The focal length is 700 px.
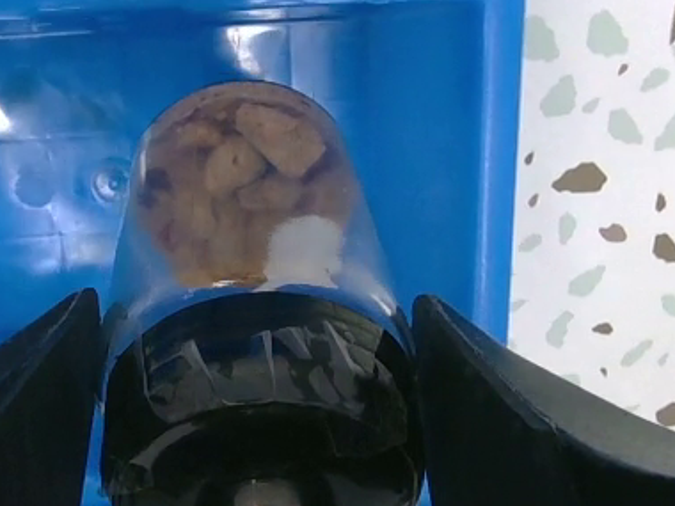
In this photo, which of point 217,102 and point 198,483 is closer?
point 198,483

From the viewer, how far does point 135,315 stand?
0.128m

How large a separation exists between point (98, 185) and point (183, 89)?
0.176 feet

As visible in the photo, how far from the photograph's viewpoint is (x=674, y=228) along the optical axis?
1.129ft

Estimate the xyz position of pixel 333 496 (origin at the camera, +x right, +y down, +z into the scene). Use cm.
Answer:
(-0.1, 4.0, 11.6)

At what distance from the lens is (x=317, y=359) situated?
4.55 inches

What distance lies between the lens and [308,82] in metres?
0.285

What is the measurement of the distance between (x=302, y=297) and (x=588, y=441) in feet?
0.197

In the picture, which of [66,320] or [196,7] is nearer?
[66,320]

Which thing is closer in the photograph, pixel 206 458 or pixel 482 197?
pixel 206 458

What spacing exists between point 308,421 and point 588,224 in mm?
257

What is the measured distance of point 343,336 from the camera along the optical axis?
12.1 centimetres

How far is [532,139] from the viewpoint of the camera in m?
0.317

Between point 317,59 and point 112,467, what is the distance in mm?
206

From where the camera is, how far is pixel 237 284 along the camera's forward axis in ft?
0.405

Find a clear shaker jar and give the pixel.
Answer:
(242, 199)

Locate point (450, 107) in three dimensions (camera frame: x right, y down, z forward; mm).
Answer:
(33, -43, 208)

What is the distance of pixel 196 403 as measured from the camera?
0.359ft
